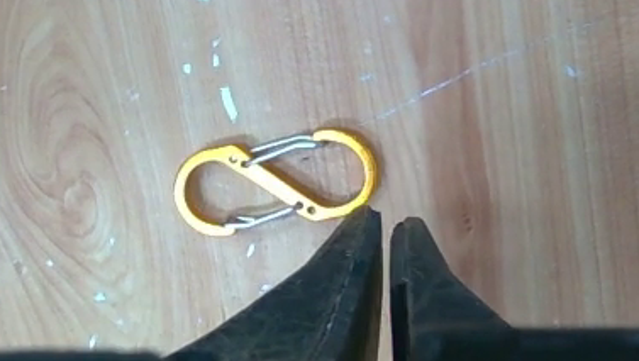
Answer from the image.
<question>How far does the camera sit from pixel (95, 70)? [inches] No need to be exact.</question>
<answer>7 in</answer>
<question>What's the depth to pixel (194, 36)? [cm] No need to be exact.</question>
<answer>18 cm</answer>
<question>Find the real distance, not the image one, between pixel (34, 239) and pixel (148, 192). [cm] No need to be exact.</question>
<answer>4 cm</answer>
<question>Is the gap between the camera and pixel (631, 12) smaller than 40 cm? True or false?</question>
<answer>True</answer>
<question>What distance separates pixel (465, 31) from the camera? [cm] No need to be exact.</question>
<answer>17 cm</answer>
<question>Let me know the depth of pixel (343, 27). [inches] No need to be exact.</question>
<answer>7 in</answer>
